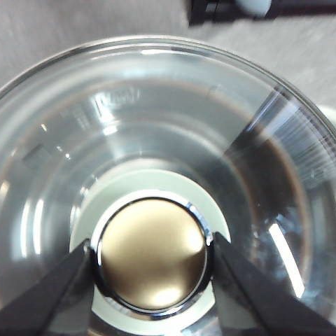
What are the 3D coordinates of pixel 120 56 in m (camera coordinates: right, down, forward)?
(-0.029, -0.069, 0.196)

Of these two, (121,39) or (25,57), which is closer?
(121,39)

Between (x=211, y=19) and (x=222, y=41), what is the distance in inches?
1.10

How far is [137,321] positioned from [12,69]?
0.307 m

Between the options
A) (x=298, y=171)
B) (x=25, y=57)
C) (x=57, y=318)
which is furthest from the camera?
(x=25, y=57)

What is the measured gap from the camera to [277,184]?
0.231 meters

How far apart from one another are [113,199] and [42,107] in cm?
9.9

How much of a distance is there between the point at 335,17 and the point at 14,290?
42.2 centimetres

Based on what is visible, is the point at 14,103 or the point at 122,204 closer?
the point at 122,204

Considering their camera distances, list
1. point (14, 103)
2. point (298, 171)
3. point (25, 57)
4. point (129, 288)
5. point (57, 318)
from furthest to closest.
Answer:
point (25, 57), point (298, 171), point (14, 103), point (129, 288), point (57, 318)

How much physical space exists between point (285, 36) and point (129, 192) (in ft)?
1.040

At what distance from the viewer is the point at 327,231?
0.201 metres

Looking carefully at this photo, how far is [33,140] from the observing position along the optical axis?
0.210 meters

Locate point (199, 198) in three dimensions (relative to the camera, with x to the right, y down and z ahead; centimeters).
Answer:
(1.5, 1.5, 15.2)

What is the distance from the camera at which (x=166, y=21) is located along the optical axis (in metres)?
0.357

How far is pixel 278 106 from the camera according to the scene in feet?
0.668

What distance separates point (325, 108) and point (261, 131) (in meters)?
0.182

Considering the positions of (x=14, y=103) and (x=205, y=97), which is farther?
(x=205, y=97)

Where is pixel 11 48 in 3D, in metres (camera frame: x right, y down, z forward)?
(-0.169, -0.129, 0.339)

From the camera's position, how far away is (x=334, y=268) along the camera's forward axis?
19.2 cm

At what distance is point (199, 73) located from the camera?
0.674 feet

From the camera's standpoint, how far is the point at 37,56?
340mm

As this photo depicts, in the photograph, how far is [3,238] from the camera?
21.2 centimetres
